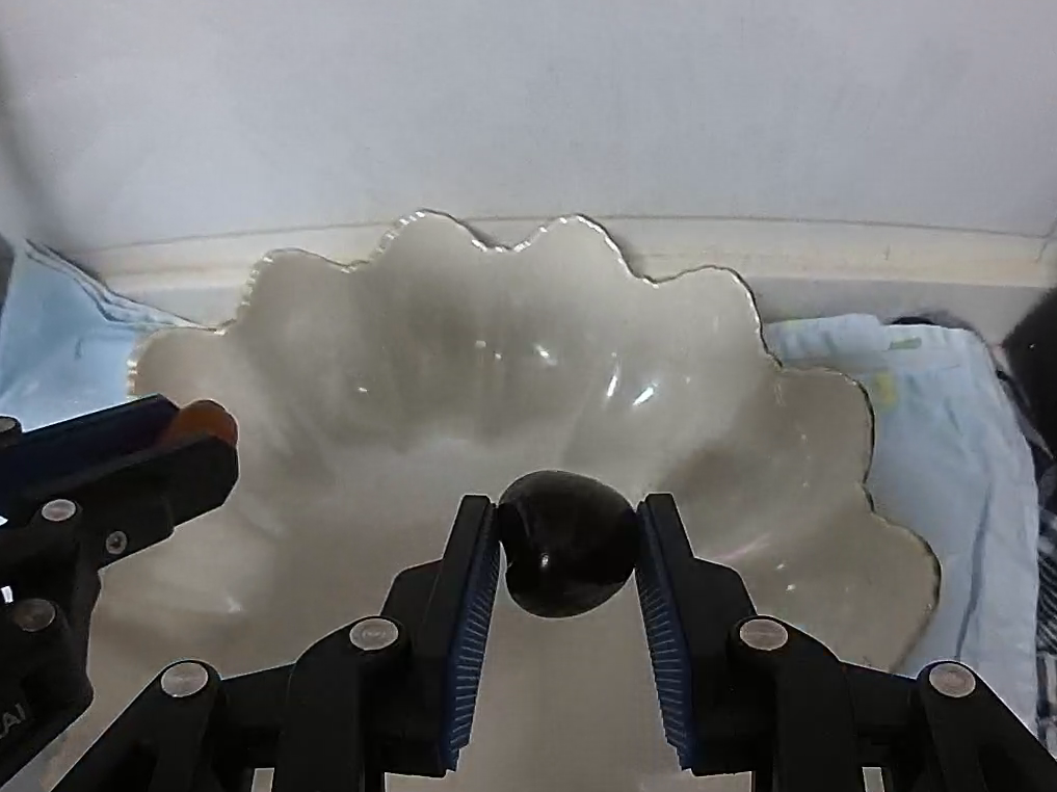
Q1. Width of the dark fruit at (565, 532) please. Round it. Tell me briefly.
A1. I'd put it at 1 in.

